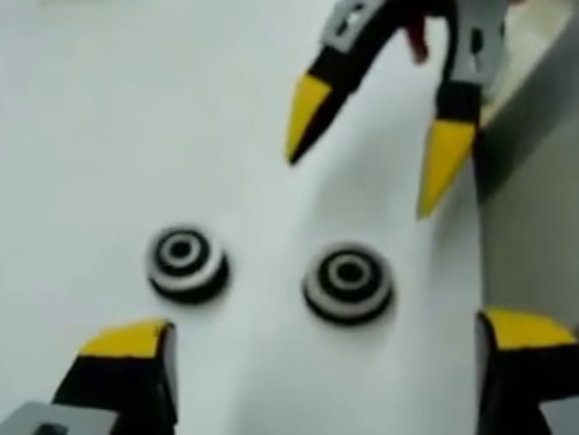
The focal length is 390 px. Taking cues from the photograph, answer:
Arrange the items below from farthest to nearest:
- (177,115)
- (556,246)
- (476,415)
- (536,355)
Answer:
(177,115) → (556,246) → (476,415) → (536,355)

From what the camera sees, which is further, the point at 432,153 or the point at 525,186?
the point at 525,186

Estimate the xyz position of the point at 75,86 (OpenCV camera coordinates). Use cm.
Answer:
(-22.8, -12.5, 34.5)

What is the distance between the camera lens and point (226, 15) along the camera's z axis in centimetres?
44.3

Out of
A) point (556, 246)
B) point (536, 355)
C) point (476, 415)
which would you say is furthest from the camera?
point (556, 246)

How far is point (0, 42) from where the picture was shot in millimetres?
460

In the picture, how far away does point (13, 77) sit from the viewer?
373 mm

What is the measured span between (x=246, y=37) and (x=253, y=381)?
0.355 metres

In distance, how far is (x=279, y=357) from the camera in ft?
0.590

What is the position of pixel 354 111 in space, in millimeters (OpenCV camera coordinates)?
(52, -84, 300)

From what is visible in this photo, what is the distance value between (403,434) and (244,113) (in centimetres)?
25.2

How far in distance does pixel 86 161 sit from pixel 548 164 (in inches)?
13.26

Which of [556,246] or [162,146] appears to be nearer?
[556,246]

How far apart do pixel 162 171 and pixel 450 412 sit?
230mm

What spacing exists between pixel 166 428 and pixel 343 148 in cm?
22.4

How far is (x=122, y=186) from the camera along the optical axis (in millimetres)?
254

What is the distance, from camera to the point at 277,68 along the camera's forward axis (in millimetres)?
347

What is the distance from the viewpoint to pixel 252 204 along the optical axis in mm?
242

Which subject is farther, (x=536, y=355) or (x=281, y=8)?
(x=281, y=8)

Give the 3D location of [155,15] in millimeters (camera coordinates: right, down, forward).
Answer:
(-192, -270, 461)

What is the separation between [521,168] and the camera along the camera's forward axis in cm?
24.3

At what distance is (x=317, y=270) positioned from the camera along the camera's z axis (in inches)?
7.49

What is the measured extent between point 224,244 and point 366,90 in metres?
0.190
